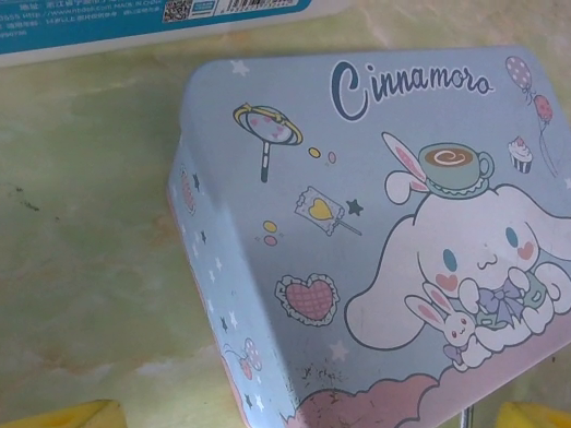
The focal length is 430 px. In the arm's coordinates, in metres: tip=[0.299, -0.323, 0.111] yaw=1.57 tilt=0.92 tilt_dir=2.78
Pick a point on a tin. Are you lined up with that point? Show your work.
Tin: at (392, 240)
Where the gripper would land if it went straight down: (267, 397)
Error right in the image ≈ 0.039 m
Error up in the image ≈ 0.050 m
Image right, in the arm's axes = (cos(yaw), sin(yaw)) = (cos(1.57), sin(1.57)) = (0.001, 1.000)
Image up, in the arm's axes = (-sin(yaw), cos(yaw)) = (-1.000, 0.001)
Move = error right × image right + error up × image up = 0.039 × (0.001, 1.000) + 0.050 × (-1.000, 0.001) = (-0.050, 0.039) m
New position = tip + move = (0.299, -0.323) + (-0.050, 0.039) = (0.249, -0.284) m
Distance to move = √((-0.050)² + 0.039²) = 0.063 m
Lined up (within 0.02 m)? 0.063 ≥ 0.02, so no
